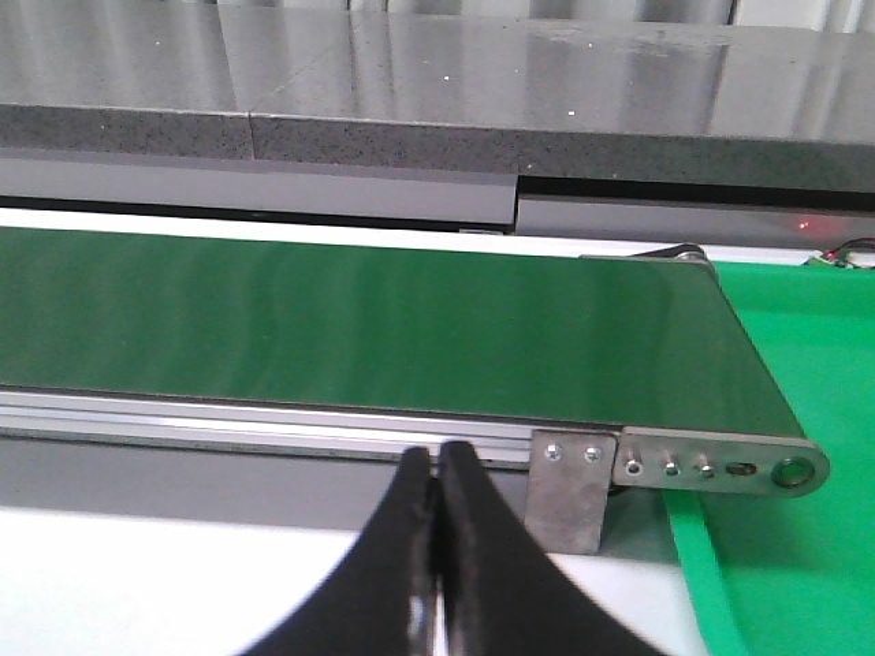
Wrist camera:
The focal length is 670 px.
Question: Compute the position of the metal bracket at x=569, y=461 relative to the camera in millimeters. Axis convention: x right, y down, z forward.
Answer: (56, 61, 276)

